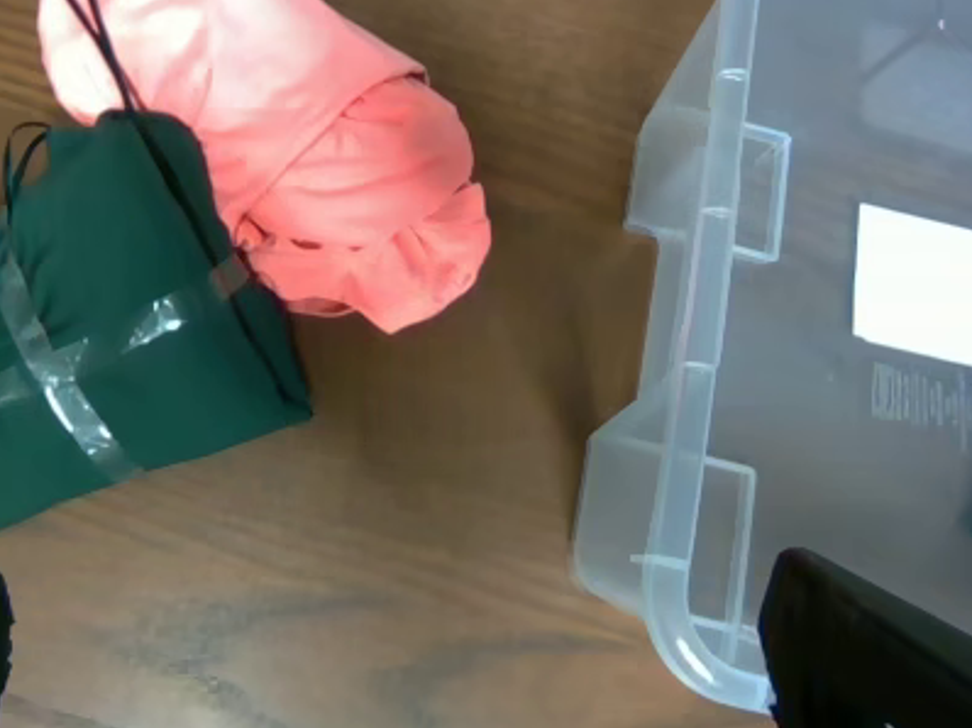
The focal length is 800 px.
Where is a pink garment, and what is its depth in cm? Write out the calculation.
Location: (333, 140)
Opposite edges: (206, 154), (379, 39)
Span in the image = √((379 − 206)² + (154 − 39)²) = 208 px
Physical span ≈ 9.3 cm
Distance from the camera = focal length × physical span / span in the image = 800 × 9.3 / 208 = 35.8 cm
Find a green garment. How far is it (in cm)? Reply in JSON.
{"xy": [203, 389], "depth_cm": 30.8}
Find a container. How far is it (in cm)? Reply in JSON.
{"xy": [909, 81], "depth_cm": 34.8}
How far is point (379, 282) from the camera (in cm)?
33.8
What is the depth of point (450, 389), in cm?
36.0
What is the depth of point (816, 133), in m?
0.392
